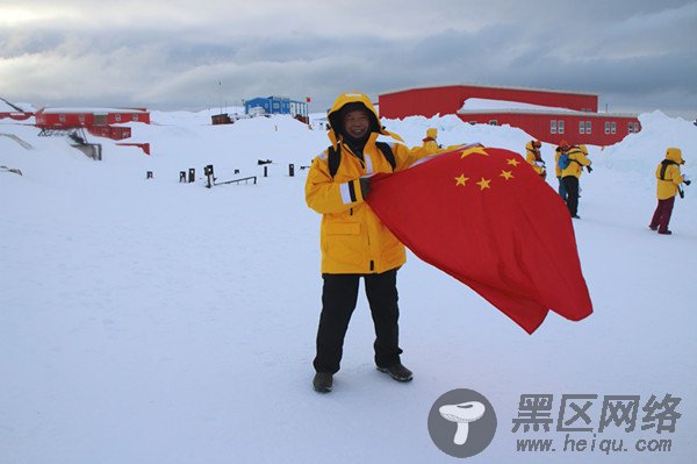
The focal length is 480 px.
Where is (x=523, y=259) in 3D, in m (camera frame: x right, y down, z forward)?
(1.06, 0.17, 2.90)

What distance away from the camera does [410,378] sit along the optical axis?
3.46 meters

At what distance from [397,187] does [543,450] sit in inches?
71.1

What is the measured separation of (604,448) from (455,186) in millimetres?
1761

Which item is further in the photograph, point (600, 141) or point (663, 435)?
point (600, 141)

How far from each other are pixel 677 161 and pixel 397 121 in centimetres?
2467

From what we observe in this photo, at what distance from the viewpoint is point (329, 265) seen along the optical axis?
321cm

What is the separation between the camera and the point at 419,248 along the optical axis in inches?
124

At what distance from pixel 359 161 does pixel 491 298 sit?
4.13ft

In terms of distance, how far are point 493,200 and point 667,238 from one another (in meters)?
7.51

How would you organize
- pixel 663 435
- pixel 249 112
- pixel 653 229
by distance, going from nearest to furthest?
pixel 663 435, pixel 653 229, pixel 249 112

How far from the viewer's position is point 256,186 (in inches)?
634

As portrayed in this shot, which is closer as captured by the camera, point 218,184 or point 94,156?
point 218,184

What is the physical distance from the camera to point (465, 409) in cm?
310

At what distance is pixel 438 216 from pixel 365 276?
65 centimetres

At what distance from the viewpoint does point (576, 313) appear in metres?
2.73

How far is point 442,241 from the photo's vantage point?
123 inches

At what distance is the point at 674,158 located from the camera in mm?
9266

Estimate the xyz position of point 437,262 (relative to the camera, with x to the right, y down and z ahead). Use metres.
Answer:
(0.58, 0.20, 3.13)

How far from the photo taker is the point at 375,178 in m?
3.28

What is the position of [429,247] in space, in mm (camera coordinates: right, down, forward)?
(528, 99, 3137)

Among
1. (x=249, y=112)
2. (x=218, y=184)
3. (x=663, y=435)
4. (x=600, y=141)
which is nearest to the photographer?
(x=663, y=435)

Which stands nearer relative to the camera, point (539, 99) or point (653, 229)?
point (653, 229)
